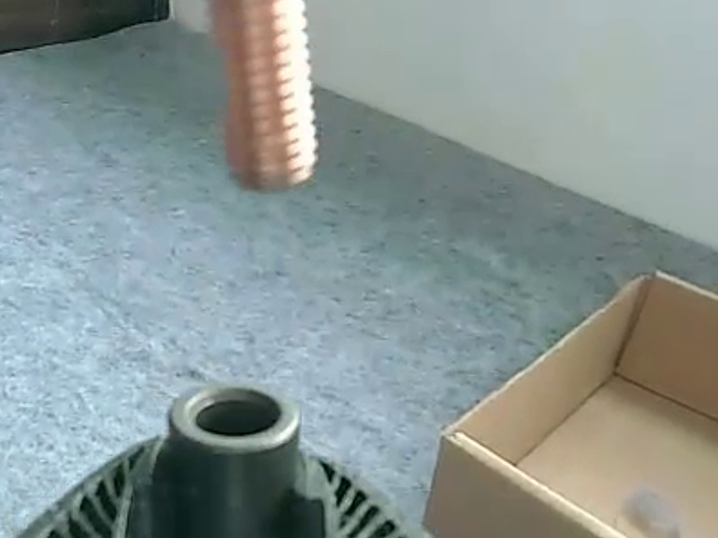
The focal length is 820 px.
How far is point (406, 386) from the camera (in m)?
0.341
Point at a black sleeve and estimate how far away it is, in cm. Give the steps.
Position in the image: (231, 502)
Edges: (153, 515), (322, 515)
Apparent size = 322 - 153 = 169 px
Real size: about 2.3 cm
Distance from the camera = focal length * real size / apparent size = 820 * 2.3 / 169 = 11.2 cm
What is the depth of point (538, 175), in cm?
52.5
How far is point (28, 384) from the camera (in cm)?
32.8
